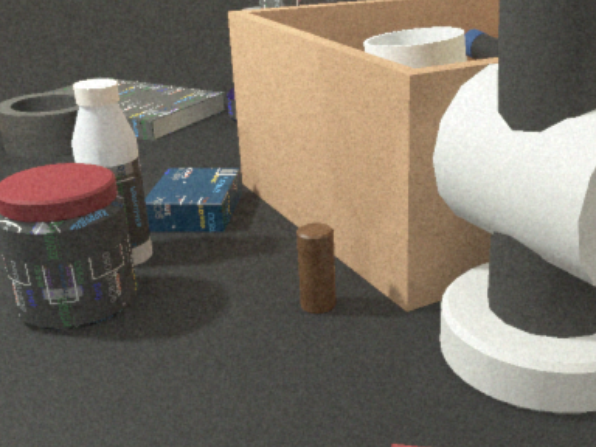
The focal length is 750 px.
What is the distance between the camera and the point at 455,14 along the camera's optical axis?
0.806m

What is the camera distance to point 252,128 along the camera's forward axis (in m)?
0.722

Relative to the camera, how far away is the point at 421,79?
468 millimetres

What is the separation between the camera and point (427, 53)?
2.073 ft

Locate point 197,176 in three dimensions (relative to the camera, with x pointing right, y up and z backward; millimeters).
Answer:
(-91, 44, -724)

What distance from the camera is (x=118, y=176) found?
1.942 feet

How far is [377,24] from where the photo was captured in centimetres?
76.9

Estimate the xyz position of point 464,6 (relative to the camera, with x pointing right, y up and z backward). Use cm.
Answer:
(18.3, 23.8, -80.8)

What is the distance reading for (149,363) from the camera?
49.5 cm

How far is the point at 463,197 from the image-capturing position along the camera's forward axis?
438 millimetres
